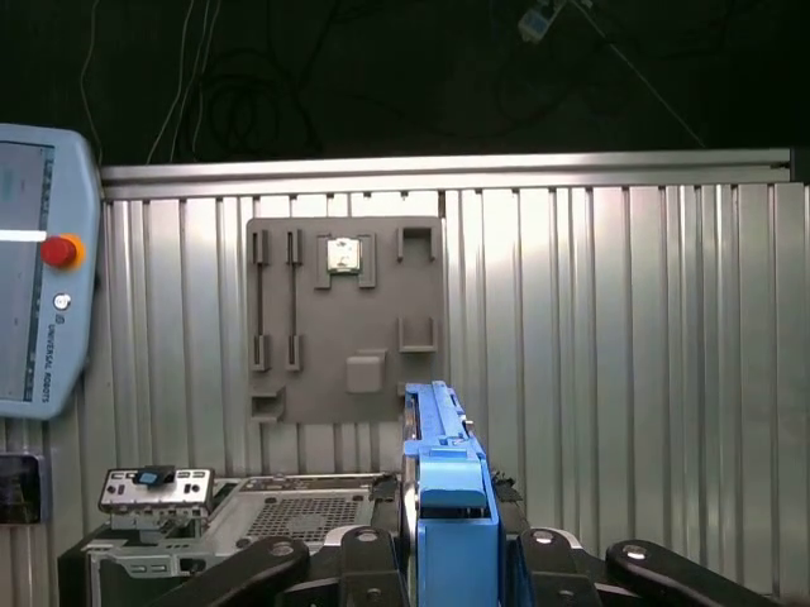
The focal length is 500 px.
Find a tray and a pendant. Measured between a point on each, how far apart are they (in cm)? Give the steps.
Tray: at (342, 315), depth ≈ 52.9 cm
Pendant: at (38, 267), depth ≈ 50.1 cm
Difference in the image plane ≈ 30.8 cm
Depth difference = 52.9 - 50.1 = 2.8 cm
Straight-line distance = sqrt(difference in the image plane^2 + depth difference^2) = sqrt(30.8^2 + 2.8^2) = 30.9 cm
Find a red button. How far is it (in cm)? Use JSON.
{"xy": [57, 248], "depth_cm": 47.8}
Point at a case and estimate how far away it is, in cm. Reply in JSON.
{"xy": [253, 511], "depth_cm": 44.4}
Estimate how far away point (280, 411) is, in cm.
51.4
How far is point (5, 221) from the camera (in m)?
0.50
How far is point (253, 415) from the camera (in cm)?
49.9
